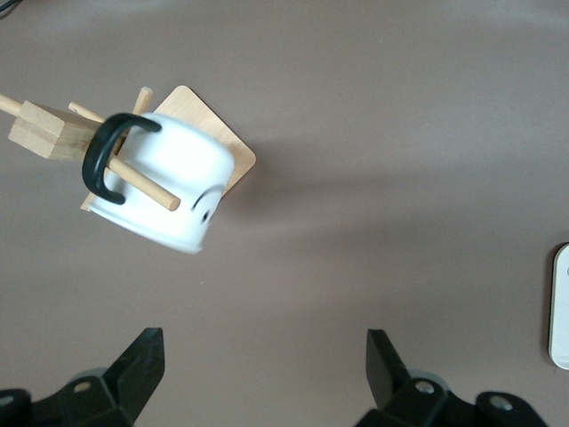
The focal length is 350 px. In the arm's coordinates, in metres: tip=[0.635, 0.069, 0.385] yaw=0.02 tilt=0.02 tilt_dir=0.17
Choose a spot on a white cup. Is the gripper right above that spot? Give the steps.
White cup: pixel (180, 157)
Where the gripper would land: (275, 235)
Gap right in the image ≈ -0.064 m
Gap up in the image ≈ 0.099 m
Image right, in the arm's axes = (cos(yaw), sin(yaw)) = (cos(0.02), sin(0.02)) = (1.000, 0.020)
Image up, in the arm's axes = (-sin(yaw), cos(yaw)) = (-0.020, 1.000)
Move = gap right * image right + gap up * image up = -0.064 * (1.000, 0.020) + 0.099 * (-0.020, 1.000) = (-0.066, 0.098) m
Target = tip + move = (0.635, 0.069) + (-0.066, 0.098) = (0.569, 0.167) m
Distance to move = sqrt((-0.066)^2 + 0.098^2) = 0.118 m
Lined up (within 0.02 m)? 0.118 >= 0.02, so no
